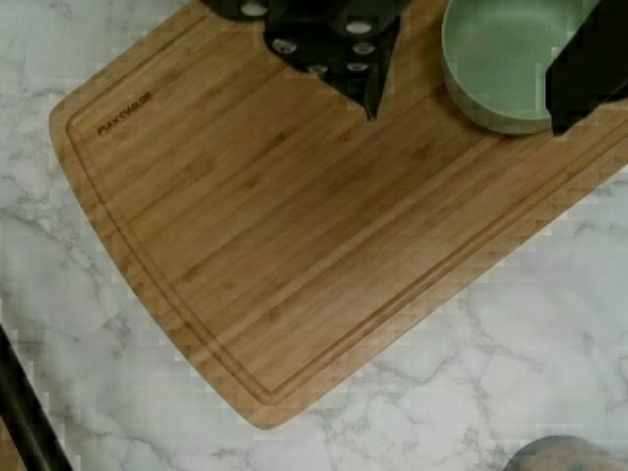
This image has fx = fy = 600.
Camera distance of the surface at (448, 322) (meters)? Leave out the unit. 0.432
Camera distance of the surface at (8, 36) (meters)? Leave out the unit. 0.496
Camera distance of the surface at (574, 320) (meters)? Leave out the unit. 0.421
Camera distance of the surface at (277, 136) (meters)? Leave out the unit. 0.452
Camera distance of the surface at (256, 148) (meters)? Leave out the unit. 0.453
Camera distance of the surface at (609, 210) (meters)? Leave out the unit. 0.426
